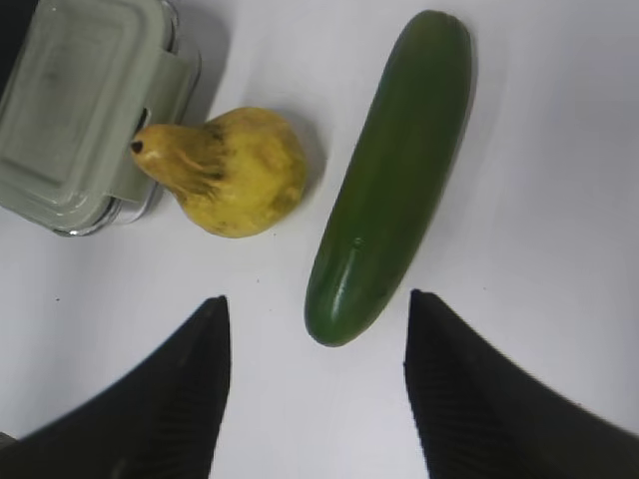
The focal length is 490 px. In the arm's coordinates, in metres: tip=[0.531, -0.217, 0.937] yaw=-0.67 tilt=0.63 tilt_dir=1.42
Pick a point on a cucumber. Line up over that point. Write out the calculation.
Cucumber: at (384, 207)
Where the gripper would land: (408, 296)
Error right in the picture ≈ -0.005 m
Error up in the picture ≈ 0.045 m
Picture right, in the arm's axes = (cos(yaw), sin(yaw)) = (cos(-0.67), sin(-0.67)) = (0.784, -0.621)
Picture up, in the arm's axes = (-sin(yaw), cos(yaw)) = (0.621, 0.784)
Move = error right × picture right + error up × picture up = -0.005 × (0.784, -0.621) + 0.045 × (0.621, 0.784) = (0.024, 0.038) m
Target = tip + move = (0.531, -0.217) + (0.024, 0.038) = (0.555, -0.179) m
Length of the move = √(0.024² + 0.038²) = 0.045 m
Lined up already (within 0.02 m)? 0.045 ≥ 0.02, so no
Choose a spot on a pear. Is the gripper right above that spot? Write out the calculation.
Pear: at (234, 170)
Where the gripper would land: (408, 296)
Error right in the picture ≈ -0.074 m
Error up in the picture ≈ 0.063 m
Picture right, in the arm's axes = (cos(yaw), sin(yaw)) = (cos(-0.67), sin(-0.67)) = (0.784, -0.621)
Picture up, in the arm's axes = (-sin(yaw), cos(yaw)) = (0.621, 0.784)
Move = error right × picture right + error up × picture up = -0.074 × (0.784, -0.621) + 0.063 × (0.621, 0.784) = (-0.019, 0.095) m
Target = tip + move = (0.531, -0.217) + (-0.019, 0.095) = (0.512, -0.122) m
Length of the move = √((-0.019)² + 0.095²) = 0.097 m
Lined up (within 0.02 m)? 0.097 ≥ 0.02, so no
